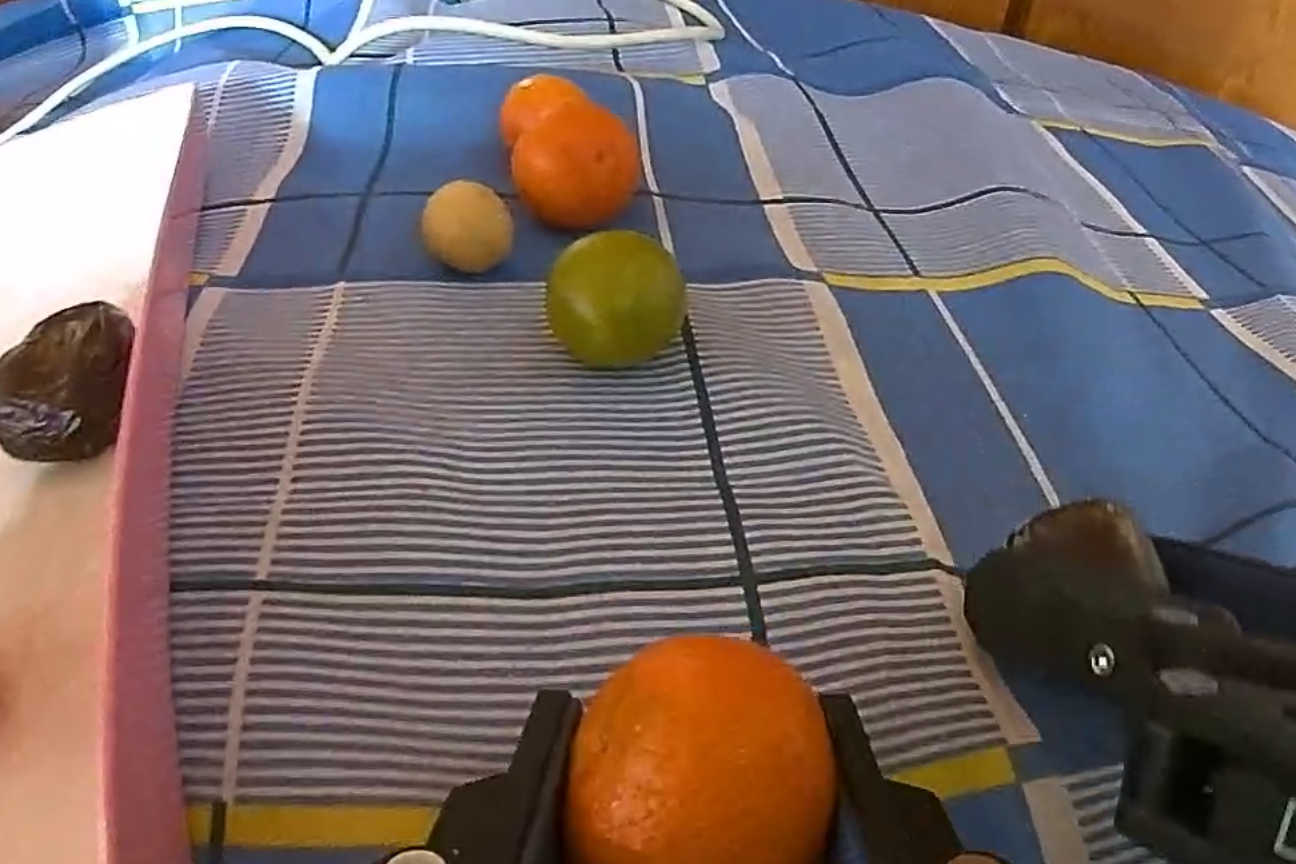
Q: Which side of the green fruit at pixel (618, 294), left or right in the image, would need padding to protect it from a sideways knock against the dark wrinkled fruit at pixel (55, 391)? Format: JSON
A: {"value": "left"}
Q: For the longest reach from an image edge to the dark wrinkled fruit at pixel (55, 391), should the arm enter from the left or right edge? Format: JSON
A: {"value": "right"}
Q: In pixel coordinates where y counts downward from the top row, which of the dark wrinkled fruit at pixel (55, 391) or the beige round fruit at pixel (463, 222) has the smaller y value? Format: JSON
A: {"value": "the beige round fruit"}
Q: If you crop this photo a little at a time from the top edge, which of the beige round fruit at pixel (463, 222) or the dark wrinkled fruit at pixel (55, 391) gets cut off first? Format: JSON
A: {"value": "the beige round fruit"}
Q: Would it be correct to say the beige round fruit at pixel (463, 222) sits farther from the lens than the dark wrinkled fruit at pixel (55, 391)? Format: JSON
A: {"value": "yes"}
